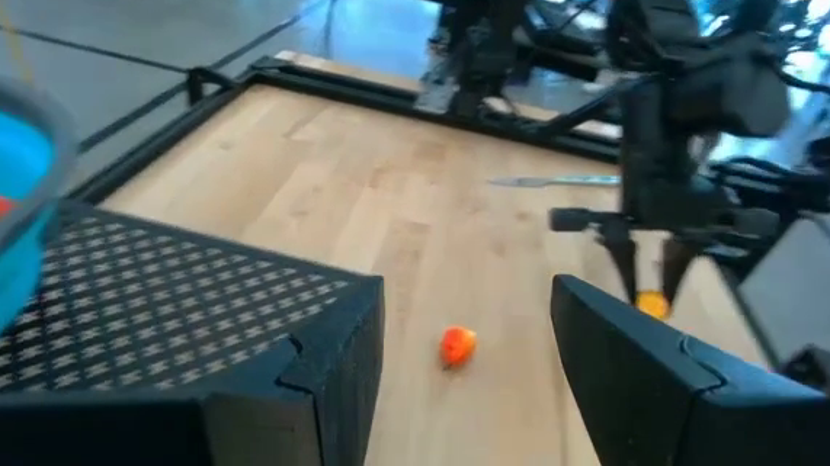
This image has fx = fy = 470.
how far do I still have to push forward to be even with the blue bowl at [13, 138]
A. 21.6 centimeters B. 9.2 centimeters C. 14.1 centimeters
C

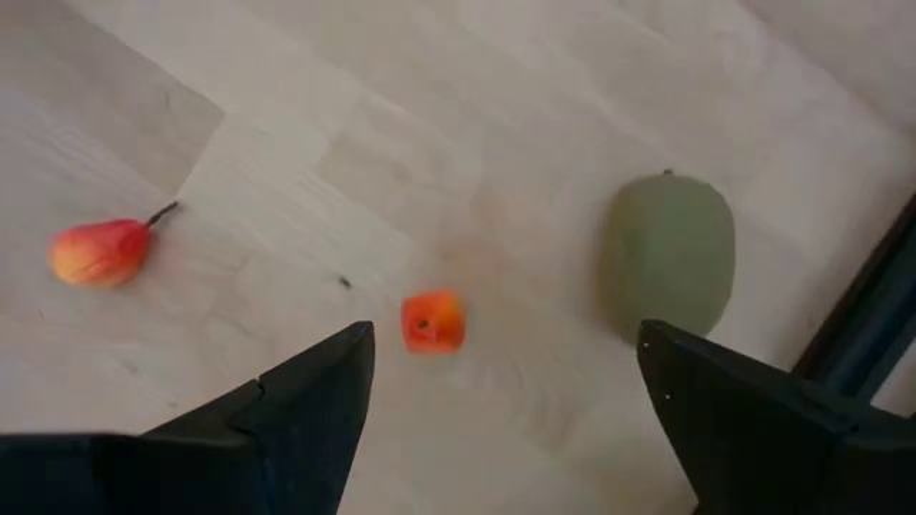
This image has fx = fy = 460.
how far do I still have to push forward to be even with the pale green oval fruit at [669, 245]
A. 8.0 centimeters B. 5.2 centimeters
A

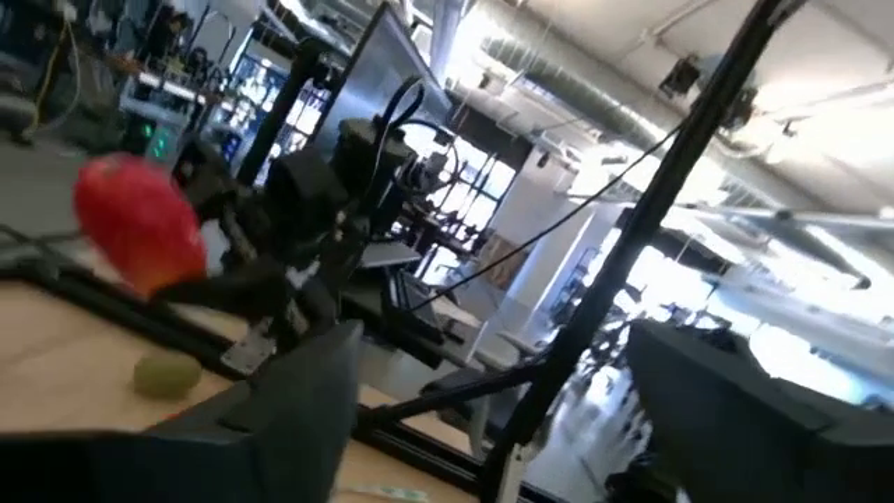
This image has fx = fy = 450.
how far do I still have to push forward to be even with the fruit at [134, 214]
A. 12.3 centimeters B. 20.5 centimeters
A

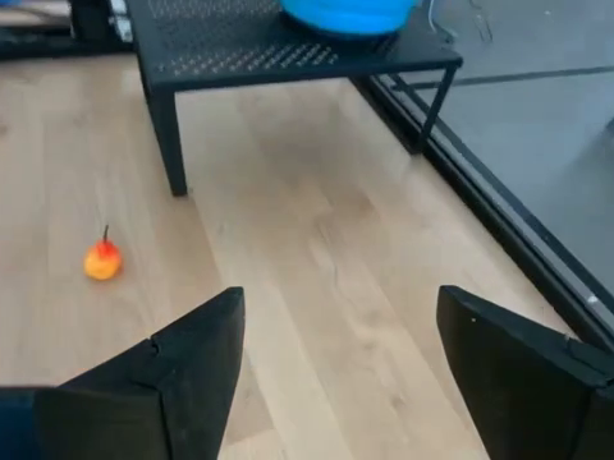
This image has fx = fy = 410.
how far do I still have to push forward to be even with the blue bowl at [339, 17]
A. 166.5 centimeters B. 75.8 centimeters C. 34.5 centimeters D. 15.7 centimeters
C

